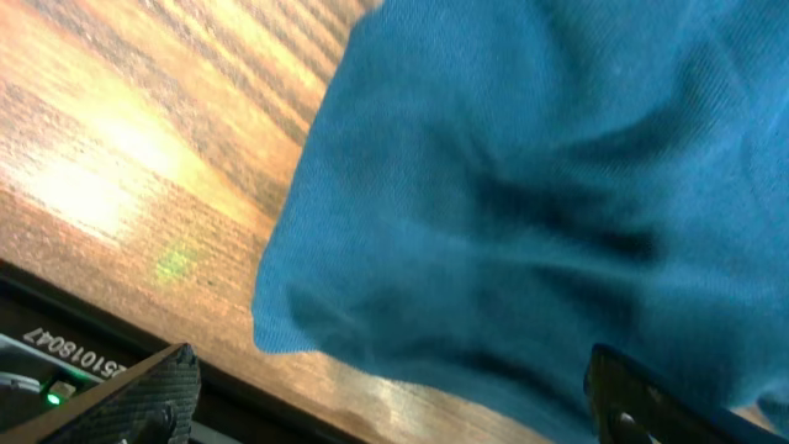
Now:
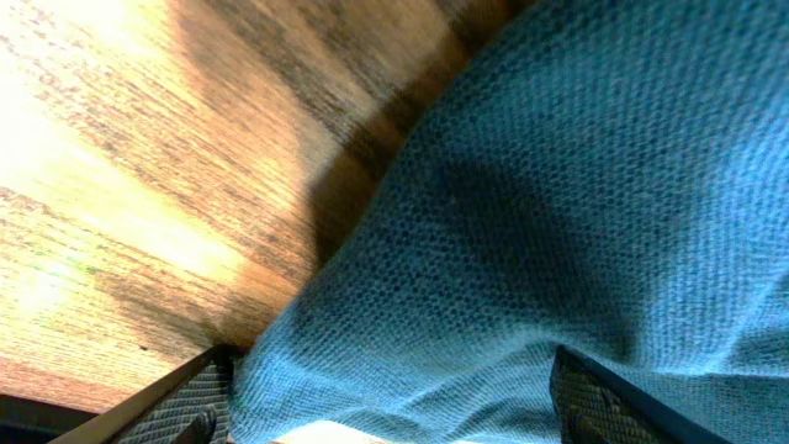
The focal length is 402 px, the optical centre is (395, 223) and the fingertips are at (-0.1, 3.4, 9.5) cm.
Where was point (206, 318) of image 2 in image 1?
[244, 259]
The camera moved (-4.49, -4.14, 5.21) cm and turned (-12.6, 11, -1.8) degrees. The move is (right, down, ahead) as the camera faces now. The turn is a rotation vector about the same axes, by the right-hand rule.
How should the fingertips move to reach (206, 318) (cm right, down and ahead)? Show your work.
In image 1: (244, 259)
Lens distortion: small
Corrected for the turn = (244, 259) rotated by (12.6, -11, 1.8) degrees = (147, 162)
Shift in y = 162 - 318 = -156 px
Pixels from centre = 162 - 223 = -61 px
Depth = (focal length * move down - pixels from centre * move ahead) / shift = (402 * (-4.14) - (-61) * 5.21) / (-156) = (-1664.28 - (-317.81)) / (-156) = -1346.47 / (-156) = 8.6 cm
Right of the camera = (x - centre x) * depth / focal length = (206 - 395) * 8.6 / 402 = -4.0 cm
Down from the camera = (y - centre y) * depth / focal length = (318 - 223) * 8.6 / 402 = 2.0 cm
Offset = (right, down, depth) - fingertips = (-4.0, 2.0, 8.6) - (-0.1, 3.4, 9.5) = (-3.9, -1.4, -0.9) cm
Between the fingers? maybe
